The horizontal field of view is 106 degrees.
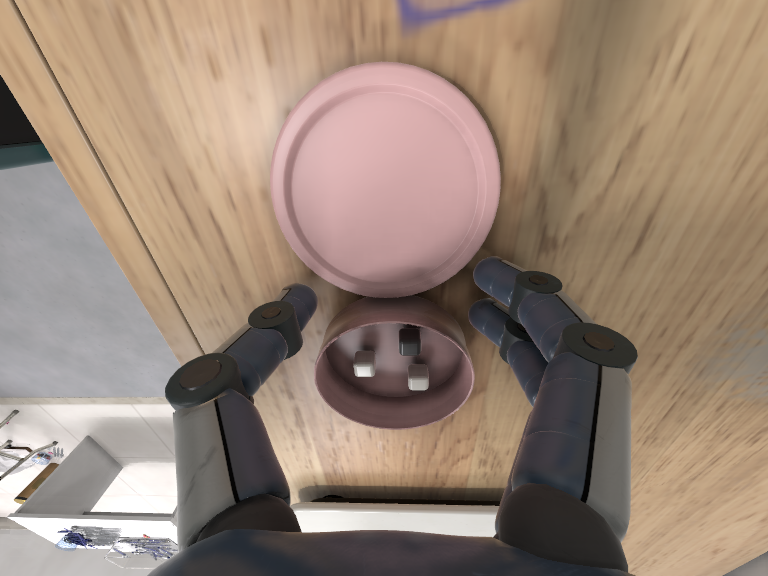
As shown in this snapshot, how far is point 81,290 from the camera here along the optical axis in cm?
111.3

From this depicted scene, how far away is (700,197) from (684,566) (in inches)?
16.60

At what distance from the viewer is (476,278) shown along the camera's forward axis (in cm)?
10.7

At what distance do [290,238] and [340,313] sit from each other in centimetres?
4.2

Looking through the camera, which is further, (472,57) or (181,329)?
(181,329)

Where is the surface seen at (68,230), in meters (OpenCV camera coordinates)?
(-1.073, -0.196, 0.978)

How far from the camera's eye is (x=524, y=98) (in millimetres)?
88

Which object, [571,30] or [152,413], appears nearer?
[571,30]

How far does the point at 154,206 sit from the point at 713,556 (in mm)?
529

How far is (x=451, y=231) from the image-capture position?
0.344 feet

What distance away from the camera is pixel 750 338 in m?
0.135

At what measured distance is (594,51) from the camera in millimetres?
82

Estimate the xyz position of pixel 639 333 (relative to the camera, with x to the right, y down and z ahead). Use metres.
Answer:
(0.121, 0.021, 0.136)

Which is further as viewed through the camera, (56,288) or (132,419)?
(132,419)

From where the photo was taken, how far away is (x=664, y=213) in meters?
0.105

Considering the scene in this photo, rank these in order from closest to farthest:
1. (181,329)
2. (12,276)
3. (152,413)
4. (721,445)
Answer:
(181,329), (721,445), (12,276), (152,413)

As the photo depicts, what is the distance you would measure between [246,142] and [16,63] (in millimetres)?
72

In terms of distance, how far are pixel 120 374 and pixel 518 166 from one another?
1881 millimetres

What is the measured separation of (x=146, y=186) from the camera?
0.353ft

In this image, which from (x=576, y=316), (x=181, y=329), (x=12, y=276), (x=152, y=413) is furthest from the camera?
(x=152, y=413)

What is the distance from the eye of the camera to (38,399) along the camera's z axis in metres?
1.507

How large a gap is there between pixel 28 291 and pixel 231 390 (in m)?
1.715

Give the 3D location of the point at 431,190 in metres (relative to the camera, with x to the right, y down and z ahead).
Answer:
(0.016, -0.033, 0.097)
